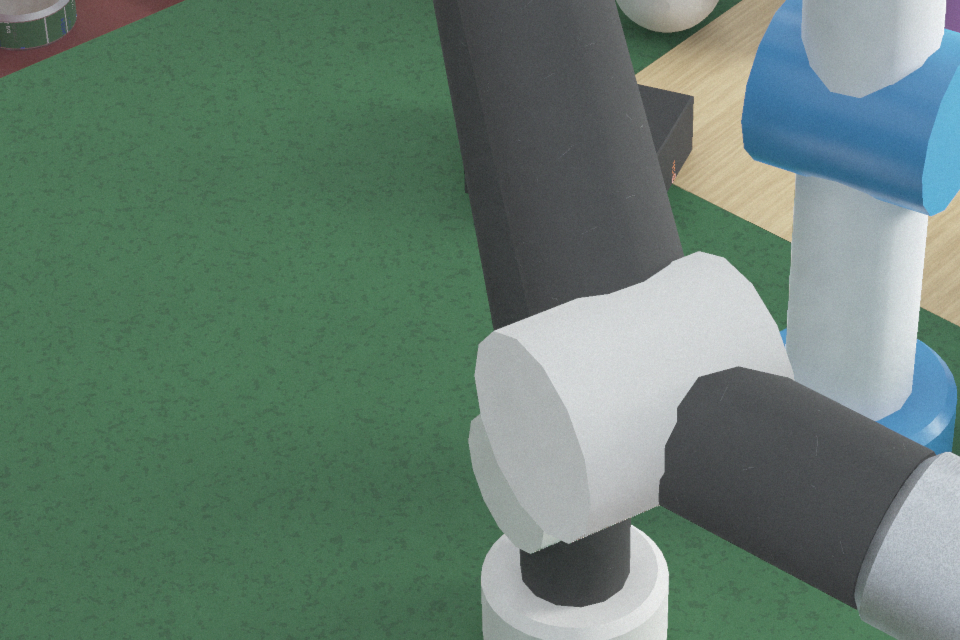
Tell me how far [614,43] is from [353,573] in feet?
1.44

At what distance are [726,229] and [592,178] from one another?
1.954 ft

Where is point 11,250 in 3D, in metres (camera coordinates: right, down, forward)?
(-0.205, -0.030, 1.316)

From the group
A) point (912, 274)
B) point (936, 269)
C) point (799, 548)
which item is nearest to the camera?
point (799, 548)

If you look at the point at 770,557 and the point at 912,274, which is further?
the point at 912,274

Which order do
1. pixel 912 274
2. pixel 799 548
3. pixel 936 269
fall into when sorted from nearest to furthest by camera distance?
pixel 799 548, pixel 912 274, pixel 936 269

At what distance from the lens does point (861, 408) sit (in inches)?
45.68

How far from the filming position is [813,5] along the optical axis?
105.5 centimetres

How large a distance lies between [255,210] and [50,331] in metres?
0.12

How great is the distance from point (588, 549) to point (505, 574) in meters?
0.04

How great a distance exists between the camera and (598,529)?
70.0 centimetres

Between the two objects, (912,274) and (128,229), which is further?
(128,229)

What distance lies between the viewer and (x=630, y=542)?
3.591 ft

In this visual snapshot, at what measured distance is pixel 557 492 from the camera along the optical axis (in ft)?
2.29

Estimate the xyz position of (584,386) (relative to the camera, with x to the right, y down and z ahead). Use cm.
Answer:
(2.4, 1.5, 68.1)

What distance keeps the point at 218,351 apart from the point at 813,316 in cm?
26.5

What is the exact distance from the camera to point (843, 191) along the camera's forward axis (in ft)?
3.59

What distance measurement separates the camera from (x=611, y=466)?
68.3cm

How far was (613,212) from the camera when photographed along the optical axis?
72.0 cm

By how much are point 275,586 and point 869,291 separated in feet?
0.83

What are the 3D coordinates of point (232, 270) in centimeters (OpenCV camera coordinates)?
(-10.7, -2.1, 130.2)

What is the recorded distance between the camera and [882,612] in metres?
0.67

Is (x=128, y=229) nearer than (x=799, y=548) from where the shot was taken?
No
